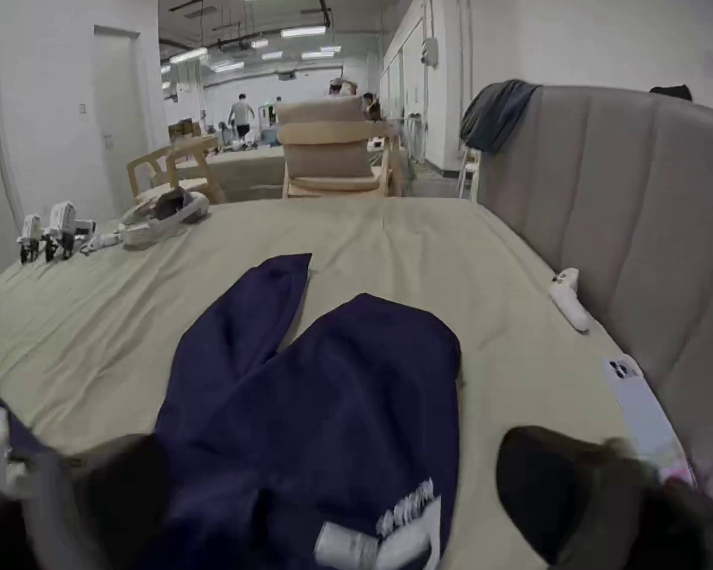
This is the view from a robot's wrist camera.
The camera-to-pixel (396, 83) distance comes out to 5.5 meters.
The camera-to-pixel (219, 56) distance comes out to 5.3 meters.
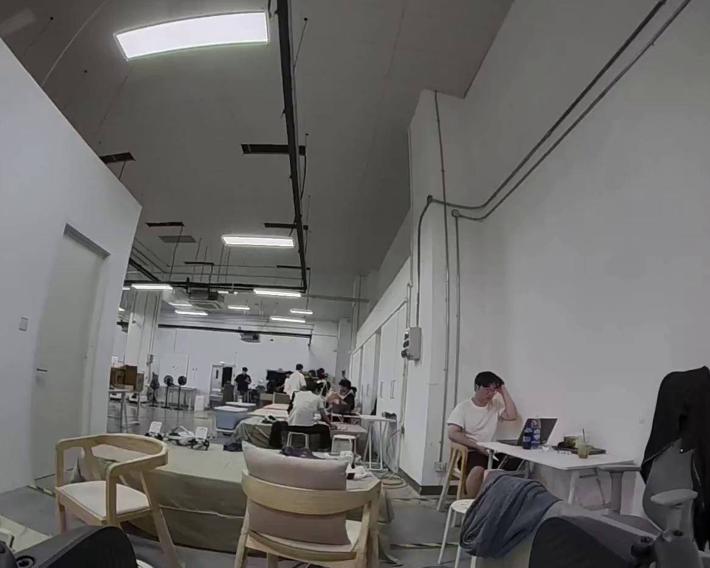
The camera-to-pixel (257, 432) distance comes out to 4.6 meters.
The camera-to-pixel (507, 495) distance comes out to 0.7 meters.
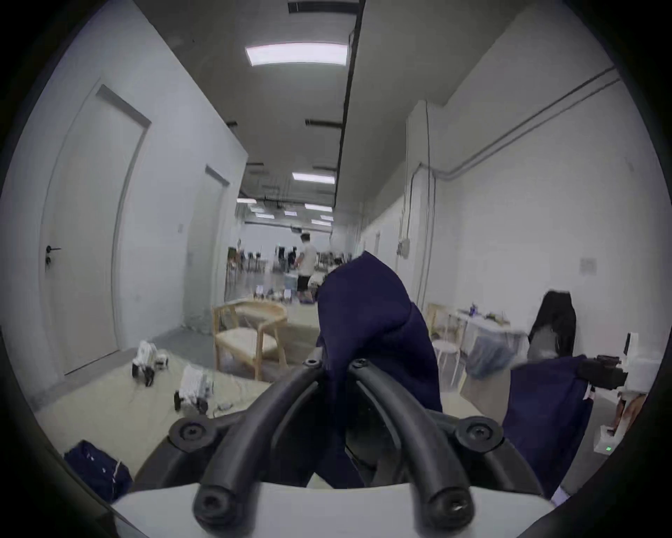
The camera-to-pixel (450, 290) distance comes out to 3.3 meters.
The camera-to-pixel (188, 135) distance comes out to 1.6 meters.
